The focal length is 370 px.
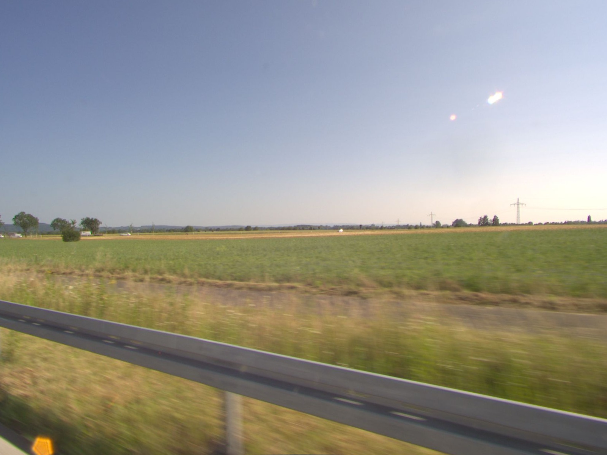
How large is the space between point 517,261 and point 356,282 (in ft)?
21.9

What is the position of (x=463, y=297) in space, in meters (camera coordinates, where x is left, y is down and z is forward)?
(-3.61, 1.51, 8.42)

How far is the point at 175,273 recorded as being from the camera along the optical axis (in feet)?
47.1

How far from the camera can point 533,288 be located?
839 cm

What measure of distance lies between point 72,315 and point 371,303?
6.10 meters

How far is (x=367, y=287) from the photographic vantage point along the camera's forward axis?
32.8 ft

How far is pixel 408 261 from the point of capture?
48.6 feet

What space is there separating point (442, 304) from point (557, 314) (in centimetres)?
210

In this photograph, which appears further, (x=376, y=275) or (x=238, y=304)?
(x=376, y=275)

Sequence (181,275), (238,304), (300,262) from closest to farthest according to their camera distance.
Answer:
(238,304), (181,275), (300,262)

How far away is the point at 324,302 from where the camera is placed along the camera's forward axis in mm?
8726

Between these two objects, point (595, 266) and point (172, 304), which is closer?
point (172, 304)

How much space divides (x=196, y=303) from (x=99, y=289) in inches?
112

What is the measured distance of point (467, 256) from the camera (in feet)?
53.1

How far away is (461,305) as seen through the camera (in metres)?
8.10

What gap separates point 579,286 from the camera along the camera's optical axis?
835 cm

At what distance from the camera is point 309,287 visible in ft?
34.7

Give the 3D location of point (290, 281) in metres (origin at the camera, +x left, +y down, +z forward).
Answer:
(0.43, 1.67, 11.77)

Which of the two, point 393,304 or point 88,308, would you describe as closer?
point 88,308

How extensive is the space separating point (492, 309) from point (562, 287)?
6.72 feet

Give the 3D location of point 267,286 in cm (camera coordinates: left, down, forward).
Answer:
(110, 173, 1122)

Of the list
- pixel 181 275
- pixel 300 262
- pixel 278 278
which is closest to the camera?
pixel 278 278

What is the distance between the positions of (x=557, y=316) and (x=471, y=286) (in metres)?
2.24
